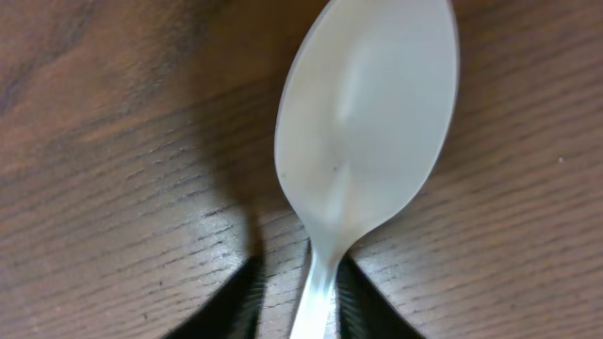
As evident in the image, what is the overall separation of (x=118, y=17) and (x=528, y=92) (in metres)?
0.101

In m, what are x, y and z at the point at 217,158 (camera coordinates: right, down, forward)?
(-0.022, -0.003, 0.084)

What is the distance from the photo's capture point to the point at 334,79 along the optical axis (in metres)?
0.072

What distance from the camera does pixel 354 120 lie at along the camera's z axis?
0.075 m

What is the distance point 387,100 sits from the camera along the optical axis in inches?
2.88

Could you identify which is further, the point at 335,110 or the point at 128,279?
the point at 128,279

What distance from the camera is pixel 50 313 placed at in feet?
0.357

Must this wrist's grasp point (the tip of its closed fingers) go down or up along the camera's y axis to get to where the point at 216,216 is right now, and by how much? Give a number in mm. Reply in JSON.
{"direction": "up", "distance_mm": 21}

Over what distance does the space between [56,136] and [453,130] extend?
4.25 inches

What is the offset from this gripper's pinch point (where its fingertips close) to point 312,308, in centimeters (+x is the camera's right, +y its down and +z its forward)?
(0.5, 1.1, 0.4)

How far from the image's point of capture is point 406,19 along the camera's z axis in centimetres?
6.8

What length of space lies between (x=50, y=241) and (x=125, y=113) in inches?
2.11

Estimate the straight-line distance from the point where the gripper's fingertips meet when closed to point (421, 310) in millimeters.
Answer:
42

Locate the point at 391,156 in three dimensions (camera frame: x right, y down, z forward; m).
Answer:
(0.024, -0.003, 0.078)

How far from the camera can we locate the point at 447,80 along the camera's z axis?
0.071 m

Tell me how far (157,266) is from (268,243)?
38 millimetres

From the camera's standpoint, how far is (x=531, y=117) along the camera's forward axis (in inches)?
2.98

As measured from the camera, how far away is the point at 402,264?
0.305 ft

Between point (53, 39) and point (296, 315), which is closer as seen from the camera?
point (53, 39)

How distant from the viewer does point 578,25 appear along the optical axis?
6.8cm

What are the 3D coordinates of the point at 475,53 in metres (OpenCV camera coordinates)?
(0.042, -0.027, 0.071)

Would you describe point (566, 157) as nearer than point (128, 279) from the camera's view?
Yes

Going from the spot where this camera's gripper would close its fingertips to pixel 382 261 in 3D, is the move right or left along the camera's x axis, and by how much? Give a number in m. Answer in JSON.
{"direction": "right", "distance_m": 0.026}

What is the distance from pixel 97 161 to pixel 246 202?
0.145 ft

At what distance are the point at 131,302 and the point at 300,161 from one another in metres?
0.080
